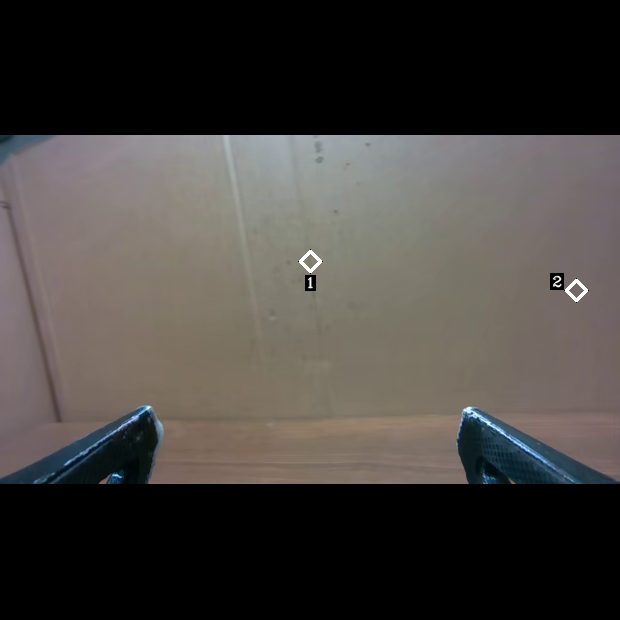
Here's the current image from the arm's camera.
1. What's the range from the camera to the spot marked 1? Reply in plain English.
63.9 centimeters from the camera.
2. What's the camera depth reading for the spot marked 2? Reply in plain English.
I'd say 51.1 centimeters.
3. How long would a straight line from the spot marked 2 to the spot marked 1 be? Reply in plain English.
Roughly 45.8 centimeters.
